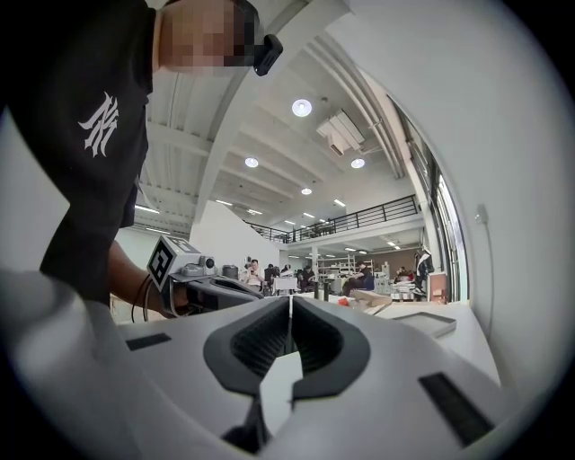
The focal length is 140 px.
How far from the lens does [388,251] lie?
5.913 meters

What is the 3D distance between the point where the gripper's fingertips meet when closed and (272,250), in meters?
6.497

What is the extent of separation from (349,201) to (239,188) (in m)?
5.625

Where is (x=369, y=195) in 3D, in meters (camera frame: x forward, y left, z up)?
(5.427, -3.549, 1.515)

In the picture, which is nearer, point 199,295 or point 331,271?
point 199,295

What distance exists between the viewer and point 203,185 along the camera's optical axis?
2115 mm

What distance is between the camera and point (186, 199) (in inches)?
108.20

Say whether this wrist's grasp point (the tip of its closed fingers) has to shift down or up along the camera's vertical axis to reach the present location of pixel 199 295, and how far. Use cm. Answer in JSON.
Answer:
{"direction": "down", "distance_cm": 4.2}

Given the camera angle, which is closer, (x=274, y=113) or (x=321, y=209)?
(x=274, y=113)

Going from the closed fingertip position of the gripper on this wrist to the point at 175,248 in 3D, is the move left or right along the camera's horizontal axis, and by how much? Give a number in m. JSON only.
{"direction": "left", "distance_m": 0.178}

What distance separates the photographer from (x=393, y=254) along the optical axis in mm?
5751

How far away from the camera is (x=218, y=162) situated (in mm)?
1663

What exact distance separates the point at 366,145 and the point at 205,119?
5435 mm

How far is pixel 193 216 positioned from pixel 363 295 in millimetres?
4943

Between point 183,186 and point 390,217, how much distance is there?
6936 millimetres

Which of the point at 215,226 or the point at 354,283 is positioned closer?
the point at 354,283

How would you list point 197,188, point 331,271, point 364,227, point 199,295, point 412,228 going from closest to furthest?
point 199,295 < point 197,188 < point 412,228 < point 364,227 < point 331,271

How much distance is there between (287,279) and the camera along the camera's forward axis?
4019 millimetres

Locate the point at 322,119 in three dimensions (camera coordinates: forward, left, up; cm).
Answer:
(365.2, -108.1, 363.2)

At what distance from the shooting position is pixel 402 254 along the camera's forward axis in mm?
5448

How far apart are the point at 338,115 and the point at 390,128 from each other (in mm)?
1640

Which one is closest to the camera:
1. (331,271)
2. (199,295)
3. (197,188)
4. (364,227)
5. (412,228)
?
(199,295)

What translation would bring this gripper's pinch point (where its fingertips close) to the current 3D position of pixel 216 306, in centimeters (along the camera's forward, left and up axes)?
(5.0, 9.5, -5.3)

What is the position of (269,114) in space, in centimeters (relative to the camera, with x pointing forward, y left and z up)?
(349.2, 66.5, 363.7)

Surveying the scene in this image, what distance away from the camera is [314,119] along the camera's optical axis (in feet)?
12.040

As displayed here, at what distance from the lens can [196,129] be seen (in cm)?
135.4

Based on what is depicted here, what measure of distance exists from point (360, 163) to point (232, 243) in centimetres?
596.6
